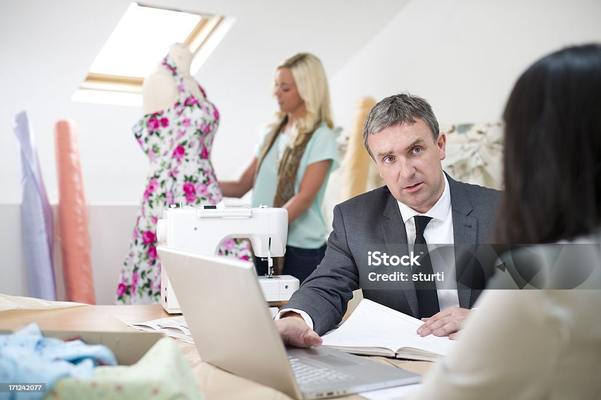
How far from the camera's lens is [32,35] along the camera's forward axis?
3.26 meters

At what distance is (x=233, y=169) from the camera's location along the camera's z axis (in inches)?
201

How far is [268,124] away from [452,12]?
144cm

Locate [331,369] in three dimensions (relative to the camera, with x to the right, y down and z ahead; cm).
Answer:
(5, 29, 94)

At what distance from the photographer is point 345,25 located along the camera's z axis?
3863mm

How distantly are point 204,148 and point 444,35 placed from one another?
1.79 meters

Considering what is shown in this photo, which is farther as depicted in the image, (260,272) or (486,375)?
(260,272)

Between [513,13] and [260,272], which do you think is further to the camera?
[513,13]

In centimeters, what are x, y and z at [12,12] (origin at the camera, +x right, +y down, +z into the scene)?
(-161, -104, 307)

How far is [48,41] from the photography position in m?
3.33

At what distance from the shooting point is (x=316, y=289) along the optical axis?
142cm

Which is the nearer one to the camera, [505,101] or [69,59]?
[505,101]

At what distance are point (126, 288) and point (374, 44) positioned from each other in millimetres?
2525

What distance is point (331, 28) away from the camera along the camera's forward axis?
386cm

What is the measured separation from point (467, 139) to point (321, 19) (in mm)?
1321

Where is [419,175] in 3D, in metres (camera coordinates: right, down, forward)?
(0.34, -0.07, 1.55)

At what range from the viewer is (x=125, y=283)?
2592 mm

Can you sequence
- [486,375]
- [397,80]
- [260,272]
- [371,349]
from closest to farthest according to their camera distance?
[486,375]
[371,349]
[260,272]
[397,80]

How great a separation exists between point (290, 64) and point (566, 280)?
2308 mm

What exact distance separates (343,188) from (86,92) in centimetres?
209

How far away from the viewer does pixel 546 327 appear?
592mm

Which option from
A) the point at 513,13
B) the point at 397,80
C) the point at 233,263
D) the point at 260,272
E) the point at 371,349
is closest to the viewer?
the point at 233,263

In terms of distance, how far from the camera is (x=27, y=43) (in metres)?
3.30
